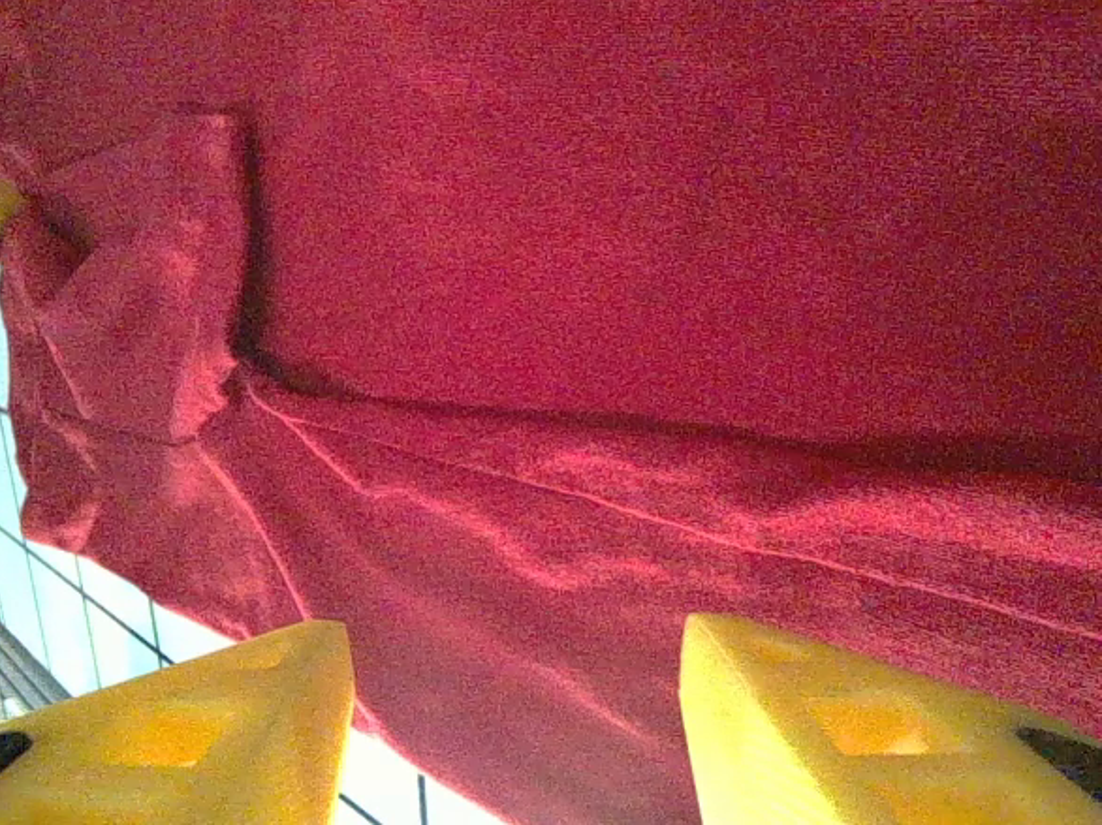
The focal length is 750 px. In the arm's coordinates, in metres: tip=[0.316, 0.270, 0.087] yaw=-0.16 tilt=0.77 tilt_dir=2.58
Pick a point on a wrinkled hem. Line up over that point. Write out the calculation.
Wrinkled hem: at (613, 487)
Going straight down, the gripper lands at: (746, 508)
Gap right in the picture ≈ -0.031 m
Gap up in the picture ≈ -0.002 m
Picture right, in the arm's axes = (cos(yaw), sin(yaw)) = (cos(-0.16), sin(-0.16)) = (0.987, -0.159)
Picture up, in the arm's axes = (-sin(yaw), cos(yaw)) = (0.159, 0.987)
Move = gap right × picture right + gap up × picture up = -0.031 × (0.987, -0.159) + (-0.002) × (0.159, 0.987) = (-0.031, 0.003) m
Target = tip + move = (0.316, 0.270) + (-0.031, 0.003) = (0.285, 0.273) m
Distance to move = √((-0.031)² + 0.003²) = 0.031 m
Lined up before the move (within 0.02 m)? 0.031 ≥ 0.02, so no
